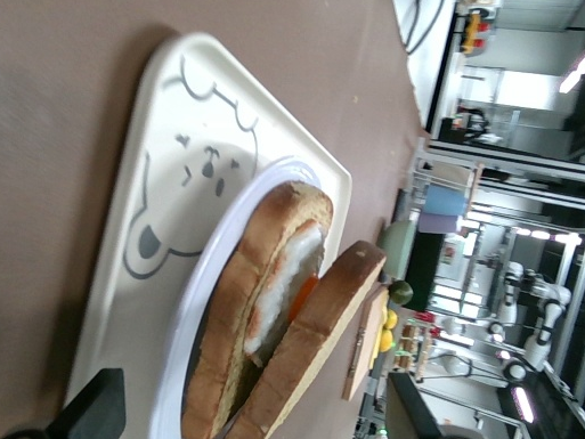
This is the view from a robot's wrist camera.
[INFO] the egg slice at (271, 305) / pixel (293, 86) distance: 17.1 cm
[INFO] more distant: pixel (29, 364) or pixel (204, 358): pixel (204, 358)
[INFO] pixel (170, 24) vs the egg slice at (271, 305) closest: pixel (170, 24)
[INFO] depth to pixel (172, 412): 19.0 cm
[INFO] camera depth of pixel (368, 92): 55.5 cm
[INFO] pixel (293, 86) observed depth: 32.4 cm
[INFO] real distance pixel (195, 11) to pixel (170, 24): 1.9 cm
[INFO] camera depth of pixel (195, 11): 19.8 cm
